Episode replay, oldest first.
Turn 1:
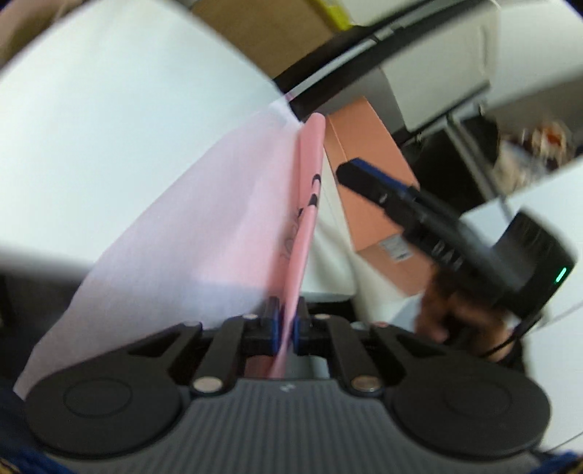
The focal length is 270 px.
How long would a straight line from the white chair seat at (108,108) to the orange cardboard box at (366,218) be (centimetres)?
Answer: About 35.5 cm
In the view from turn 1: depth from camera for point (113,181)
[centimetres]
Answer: About 10.8 cm
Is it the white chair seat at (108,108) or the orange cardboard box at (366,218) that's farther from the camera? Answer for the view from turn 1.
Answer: The orange cardboard box
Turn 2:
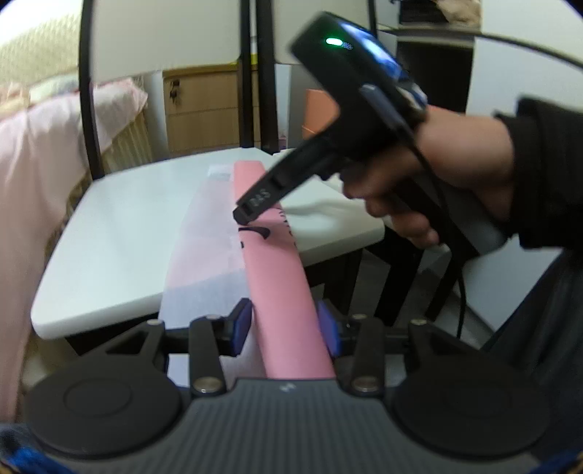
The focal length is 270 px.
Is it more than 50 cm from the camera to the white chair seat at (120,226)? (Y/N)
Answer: N
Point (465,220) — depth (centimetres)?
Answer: About 13.8 cm
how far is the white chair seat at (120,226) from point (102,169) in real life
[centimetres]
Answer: About 23.9 cm
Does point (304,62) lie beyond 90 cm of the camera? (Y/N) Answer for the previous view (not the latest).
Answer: N
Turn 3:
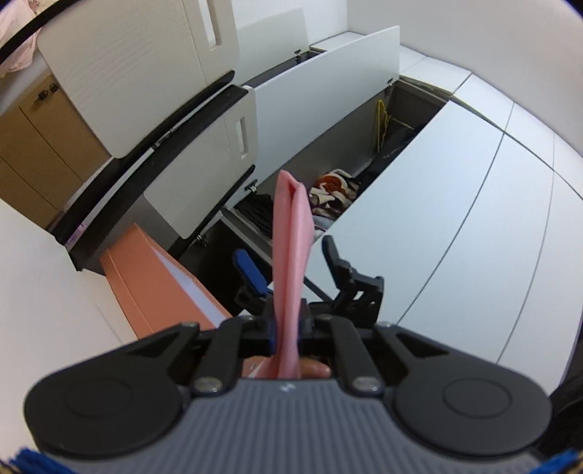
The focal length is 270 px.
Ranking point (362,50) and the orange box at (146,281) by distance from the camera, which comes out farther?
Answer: Point (362,50)
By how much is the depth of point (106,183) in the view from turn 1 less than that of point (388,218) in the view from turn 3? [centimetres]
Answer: 77.2 cm
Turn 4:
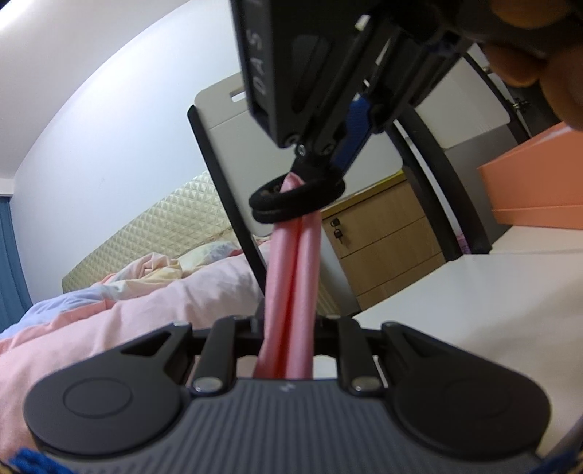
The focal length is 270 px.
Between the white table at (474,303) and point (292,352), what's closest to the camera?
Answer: Point (292,352)
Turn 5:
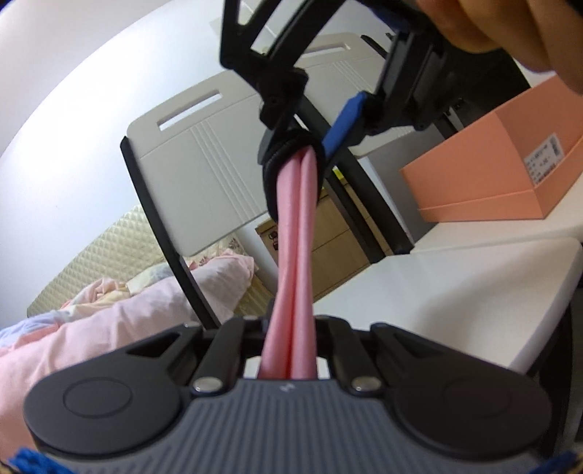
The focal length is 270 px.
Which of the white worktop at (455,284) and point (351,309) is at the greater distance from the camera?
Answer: Point (351,309)
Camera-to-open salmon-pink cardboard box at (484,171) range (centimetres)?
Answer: About 25.6 cm
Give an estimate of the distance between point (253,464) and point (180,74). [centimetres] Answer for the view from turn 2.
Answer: About 103.1 cm
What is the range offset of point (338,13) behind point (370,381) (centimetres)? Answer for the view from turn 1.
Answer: About 58.5 cm
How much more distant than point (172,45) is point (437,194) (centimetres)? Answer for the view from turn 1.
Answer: About 60.7 cm
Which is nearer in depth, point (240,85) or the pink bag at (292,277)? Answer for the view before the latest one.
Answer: The pink bag at (292,277)
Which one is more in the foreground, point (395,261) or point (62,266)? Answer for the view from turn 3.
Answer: Point (62,266)
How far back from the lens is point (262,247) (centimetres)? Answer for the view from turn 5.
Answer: About 132.4 cm
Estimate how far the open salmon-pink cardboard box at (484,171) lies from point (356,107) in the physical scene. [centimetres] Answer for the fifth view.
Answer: About 24.5 cm
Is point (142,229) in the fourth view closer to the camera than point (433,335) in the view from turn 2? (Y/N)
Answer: N
